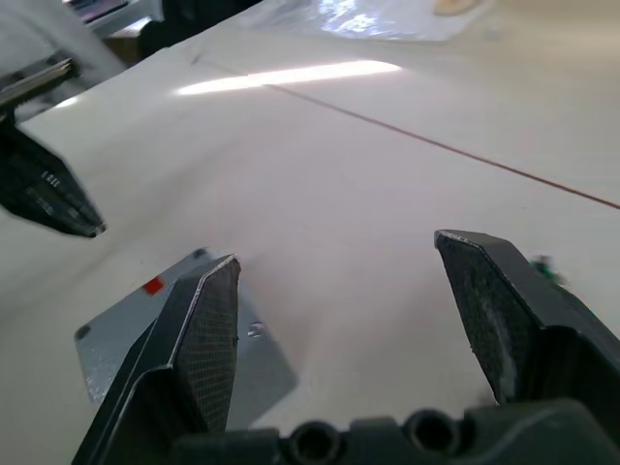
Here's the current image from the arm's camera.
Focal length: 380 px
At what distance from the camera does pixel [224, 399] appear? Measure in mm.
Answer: Somewhere near 77 millimeters.
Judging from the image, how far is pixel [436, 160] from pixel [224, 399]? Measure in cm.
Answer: Close to 26.4 centimeters.
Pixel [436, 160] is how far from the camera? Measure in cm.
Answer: Estimated at 29.7 centimeters.
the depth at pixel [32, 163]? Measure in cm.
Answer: Depth: 17.1 centimeters.
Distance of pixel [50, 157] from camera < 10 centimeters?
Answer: Nope.
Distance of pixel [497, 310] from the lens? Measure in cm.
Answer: I'd estimate 7.0 centimeters.
